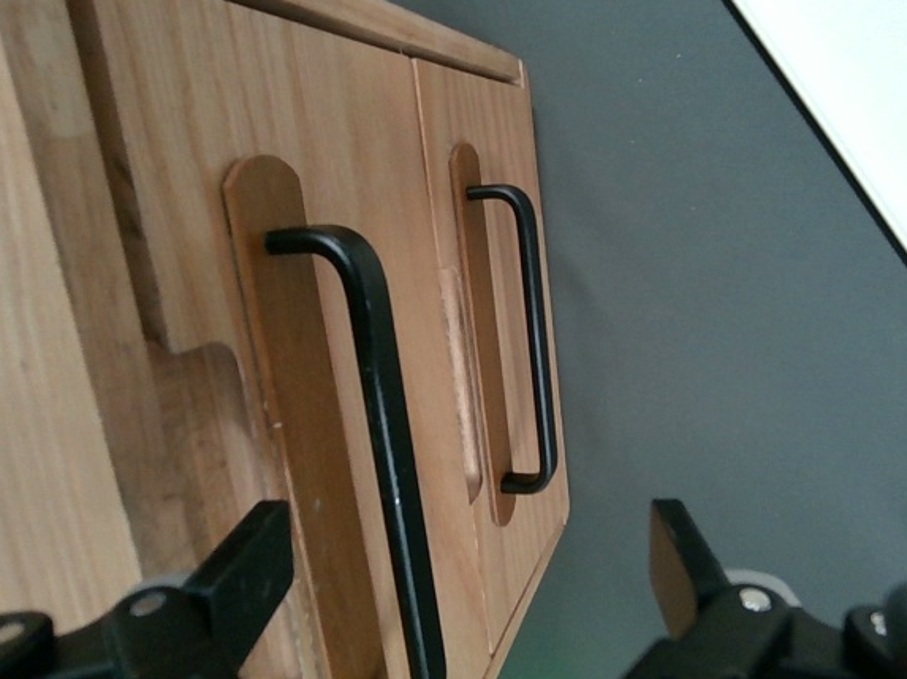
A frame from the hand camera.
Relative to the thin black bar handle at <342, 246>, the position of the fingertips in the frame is lower.
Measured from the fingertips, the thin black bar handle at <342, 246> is 3.0 inches away.
